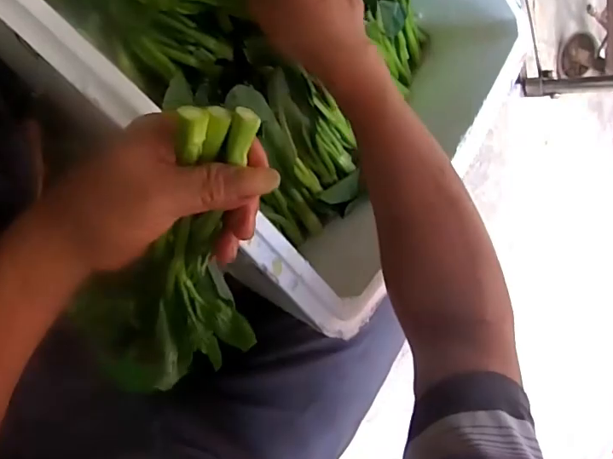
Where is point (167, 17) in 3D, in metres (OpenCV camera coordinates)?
(-0.128, -0.210, 0.473)

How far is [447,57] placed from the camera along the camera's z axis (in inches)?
26.50

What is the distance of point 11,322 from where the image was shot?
27.2cm

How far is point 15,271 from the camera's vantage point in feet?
0.85

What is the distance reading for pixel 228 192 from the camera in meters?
0.28

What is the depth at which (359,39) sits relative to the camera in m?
0.38

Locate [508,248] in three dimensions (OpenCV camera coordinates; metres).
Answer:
(0.643, 0.069, 1.549)

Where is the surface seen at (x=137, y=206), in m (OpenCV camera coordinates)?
(-0.087, -0.012, 0.260)

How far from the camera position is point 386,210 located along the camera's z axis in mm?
396

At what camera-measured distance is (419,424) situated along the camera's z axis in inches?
13.49

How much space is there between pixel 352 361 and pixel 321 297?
135 millimetres

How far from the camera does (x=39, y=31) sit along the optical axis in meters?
0.29

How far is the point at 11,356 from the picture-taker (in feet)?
0.95
